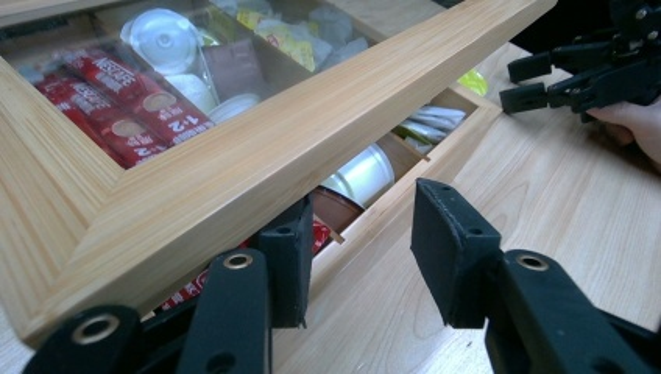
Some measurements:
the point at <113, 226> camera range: 7 cm
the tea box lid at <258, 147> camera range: 9 cm
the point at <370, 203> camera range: 20 cm
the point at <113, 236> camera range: 7 cm
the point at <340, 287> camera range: 17 cm
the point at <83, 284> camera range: 6 cm
